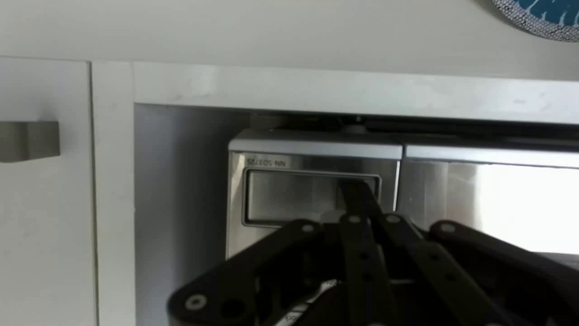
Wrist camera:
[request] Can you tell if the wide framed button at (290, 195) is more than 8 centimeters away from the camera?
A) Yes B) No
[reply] A
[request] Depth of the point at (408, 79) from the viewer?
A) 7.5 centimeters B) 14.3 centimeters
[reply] B
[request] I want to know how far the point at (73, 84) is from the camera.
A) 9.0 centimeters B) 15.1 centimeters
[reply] B
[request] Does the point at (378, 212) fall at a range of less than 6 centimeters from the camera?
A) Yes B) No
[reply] B
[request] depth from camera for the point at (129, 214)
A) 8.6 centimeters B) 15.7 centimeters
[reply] B
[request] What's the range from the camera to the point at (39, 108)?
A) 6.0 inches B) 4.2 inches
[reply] A
